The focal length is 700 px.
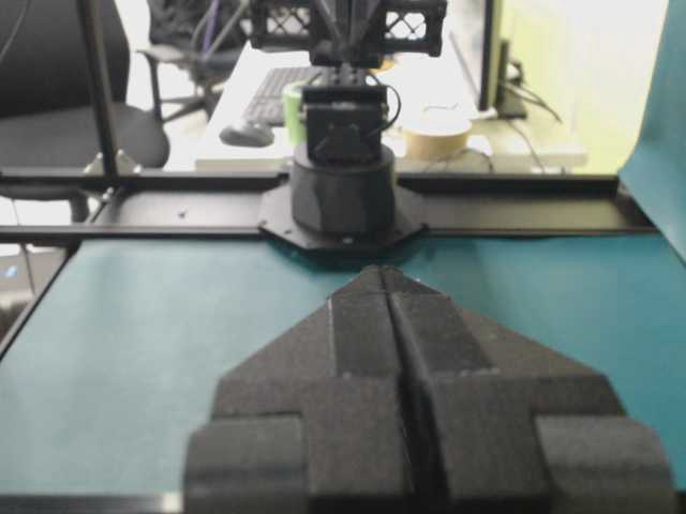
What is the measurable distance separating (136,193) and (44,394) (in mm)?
336

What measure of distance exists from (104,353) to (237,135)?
1.911 ft

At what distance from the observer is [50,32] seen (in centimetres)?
174.9

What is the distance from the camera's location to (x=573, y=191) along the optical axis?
74.0cm

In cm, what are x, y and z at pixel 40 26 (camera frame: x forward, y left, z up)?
(173.2, 74.4, 60.0)

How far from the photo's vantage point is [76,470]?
0.401 metres

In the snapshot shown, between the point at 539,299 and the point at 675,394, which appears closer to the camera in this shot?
the point at 675,394

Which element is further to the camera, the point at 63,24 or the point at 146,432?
the point at 63,24

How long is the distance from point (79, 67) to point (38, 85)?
0.114 metres

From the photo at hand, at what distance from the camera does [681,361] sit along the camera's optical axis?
47.9cm

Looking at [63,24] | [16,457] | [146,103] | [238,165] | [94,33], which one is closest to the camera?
[16,457]

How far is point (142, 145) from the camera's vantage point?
163.2cm

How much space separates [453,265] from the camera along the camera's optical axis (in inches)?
23.66

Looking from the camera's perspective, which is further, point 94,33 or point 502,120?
point 502,120

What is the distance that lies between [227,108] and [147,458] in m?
0.870

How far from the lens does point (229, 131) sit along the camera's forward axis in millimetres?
1026

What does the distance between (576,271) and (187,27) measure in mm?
2782

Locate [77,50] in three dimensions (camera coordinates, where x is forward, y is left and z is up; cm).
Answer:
(179.6, 67.4, 55.9)

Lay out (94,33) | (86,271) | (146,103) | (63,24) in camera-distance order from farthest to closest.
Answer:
(146,103) > (63,24) > (94,33) > (86,271)

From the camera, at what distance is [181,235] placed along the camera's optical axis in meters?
0.653

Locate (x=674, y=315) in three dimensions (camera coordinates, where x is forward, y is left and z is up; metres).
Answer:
(0.528, -0.255, -0.037)

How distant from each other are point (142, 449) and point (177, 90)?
10.172ft

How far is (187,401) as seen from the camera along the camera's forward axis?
45.2 cm
